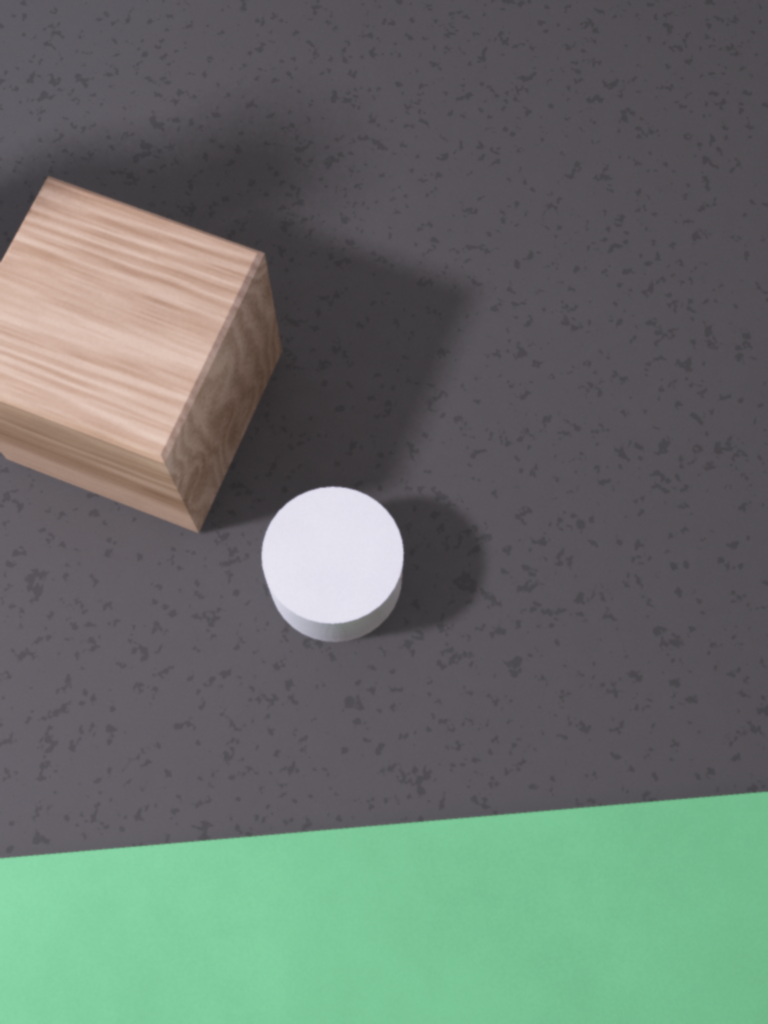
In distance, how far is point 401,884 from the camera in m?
0.318

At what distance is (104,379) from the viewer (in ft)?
0.974

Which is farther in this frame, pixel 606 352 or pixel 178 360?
pixel 606 352

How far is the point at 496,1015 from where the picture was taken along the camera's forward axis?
1.011 ft

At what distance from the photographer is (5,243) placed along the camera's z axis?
37.6 centimetres

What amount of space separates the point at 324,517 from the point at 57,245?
3.78 inches

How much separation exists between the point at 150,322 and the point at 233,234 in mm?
85

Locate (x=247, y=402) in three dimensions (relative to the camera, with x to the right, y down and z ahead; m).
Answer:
(-0.038, -0.031, 0.346)

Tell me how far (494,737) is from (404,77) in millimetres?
210

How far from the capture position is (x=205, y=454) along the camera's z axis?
324 millimetres

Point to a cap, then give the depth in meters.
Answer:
[333, 563], 0.321 meters

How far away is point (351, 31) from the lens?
1.311ft

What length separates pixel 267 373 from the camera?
356 mm

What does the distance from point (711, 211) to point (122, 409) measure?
0.196 metres

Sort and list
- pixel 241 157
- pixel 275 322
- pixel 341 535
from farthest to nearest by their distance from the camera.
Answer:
pixel 241 157 → pixel 275 322 → pixel 341 535

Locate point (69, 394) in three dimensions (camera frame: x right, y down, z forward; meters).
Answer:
(-0.075, -0.028, 0.296)

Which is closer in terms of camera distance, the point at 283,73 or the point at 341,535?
the point at 341,535

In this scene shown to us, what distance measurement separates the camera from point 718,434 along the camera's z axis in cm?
35.8
